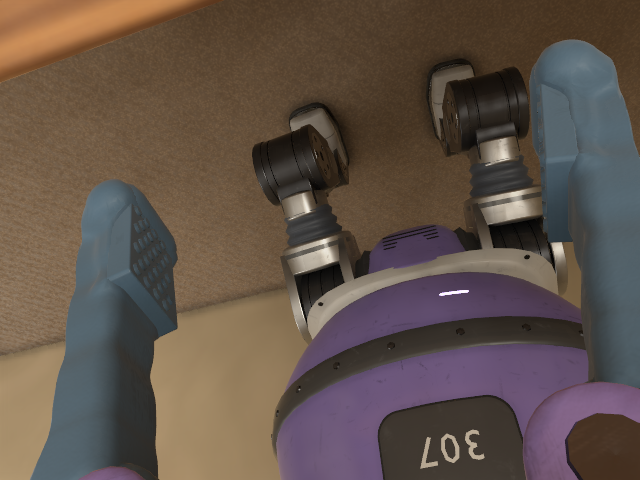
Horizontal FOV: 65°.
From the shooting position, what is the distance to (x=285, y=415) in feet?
1.758

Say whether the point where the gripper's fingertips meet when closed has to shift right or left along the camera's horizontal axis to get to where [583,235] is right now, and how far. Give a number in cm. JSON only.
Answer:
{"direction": "right", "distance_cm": 4.1}

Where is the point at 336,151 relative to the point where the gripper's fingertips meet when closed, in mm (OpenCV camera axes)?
(36, -185, 1034)

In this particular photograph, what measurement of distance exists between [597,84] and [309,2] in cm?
105.0

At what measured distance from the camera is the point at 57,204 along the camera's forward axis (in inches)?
54.18

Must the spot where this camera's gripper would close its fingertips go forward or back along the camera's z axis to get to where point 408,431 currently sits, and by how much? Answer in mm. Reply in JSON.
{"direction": "forward", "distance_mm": 291}

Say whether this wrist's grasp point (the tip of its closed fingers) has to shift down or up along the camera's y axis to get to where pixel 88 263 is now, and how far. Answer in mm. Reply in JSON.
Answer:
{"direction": "down", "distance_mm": 27}

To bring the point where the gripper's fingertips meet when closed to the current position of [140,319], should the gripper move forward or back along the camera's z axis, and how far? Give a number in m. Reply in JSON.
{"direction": "back", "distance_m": 0.022}

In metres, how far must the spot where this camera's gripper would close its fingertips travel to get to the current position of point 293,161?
0.750

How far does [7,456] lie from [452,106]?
5.066 ft

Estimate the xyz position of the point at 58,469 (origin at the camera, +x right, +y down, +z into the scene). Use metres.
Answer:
(-0.040, 0.035, 0.076)

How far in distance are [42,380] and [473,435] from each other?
5.406 ft

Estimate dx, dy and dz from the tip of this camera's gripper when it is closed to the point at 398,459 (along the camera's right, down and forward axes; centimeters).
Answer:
(6.2, 20.3, 28.1)

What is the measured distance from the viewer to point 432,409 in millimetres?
428

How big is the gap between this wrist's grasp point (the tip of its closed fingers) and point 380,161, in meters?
1.187

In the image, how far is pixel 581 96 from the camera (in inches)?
3.97

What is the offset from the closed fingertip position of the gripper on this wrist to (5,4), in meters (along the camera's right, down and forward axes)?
(-0.214, -0.137, 0.202)

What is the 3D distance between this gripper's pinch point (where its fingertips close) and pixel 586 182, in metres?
0.066

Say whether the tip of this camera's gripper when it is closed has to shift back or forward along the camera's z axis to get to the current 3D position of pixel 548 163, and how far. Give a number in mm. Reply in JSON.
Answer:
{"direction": "back", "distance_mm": 43}

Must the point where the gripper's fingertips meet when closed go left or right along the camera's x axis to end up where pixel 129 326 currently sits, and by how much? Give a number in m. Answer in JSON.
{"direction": "left", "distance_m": 0.043}
